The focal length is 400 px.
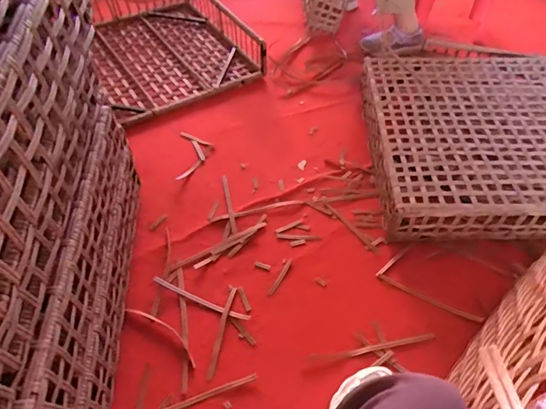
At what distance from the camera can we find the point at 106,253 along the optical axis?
31.18 inches

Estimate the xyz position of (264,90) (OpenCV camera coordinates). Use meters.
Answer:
(-0.028, -0.401, 1.405)

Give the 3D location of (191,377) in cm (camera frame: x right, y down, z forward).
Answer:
(-16.3, 34.9, 79.5)

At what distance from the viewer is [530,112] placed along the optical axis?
110.9 cm

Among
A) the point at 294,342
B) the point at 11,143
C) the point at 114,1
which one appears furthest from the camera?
the point at 114,1

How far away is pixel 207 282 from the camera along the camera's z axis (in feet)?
3.026

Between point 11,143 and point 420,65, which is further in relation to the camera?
point 420,65

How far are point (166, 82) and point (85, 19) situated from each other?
0.781m

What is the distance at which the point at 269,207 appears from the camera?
106.1 cm

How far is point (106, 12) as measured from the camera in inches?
62.11

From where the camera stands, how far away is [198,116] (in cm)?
132.2

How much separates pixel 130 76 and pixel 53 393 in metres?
1.153

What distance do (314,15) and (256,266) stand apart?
1.143m

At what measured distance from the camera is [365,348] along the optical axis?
82.9 cm

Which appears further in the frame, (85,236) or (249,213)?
(249,213)

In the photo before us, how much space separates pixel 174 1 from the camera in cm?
172.6

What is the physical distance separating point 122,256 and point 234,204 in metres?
0.312

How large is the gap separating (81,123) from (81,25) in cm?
16.8

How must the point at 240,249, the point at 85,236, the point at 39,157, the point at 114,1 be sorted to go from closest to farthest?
the point at 39,157 → the point at 85,236 → the point at 240,249 → the point at 114,1

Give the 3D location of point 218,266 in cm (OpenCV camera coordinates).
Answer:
(-12.8, 14.9, 95.4)

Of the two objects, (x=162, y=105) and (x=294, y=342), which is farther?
(x=162, y=105)

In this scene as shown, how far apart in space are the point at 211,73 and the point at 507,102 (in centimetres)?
97.6

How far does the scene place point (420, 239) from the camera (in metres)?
1.010
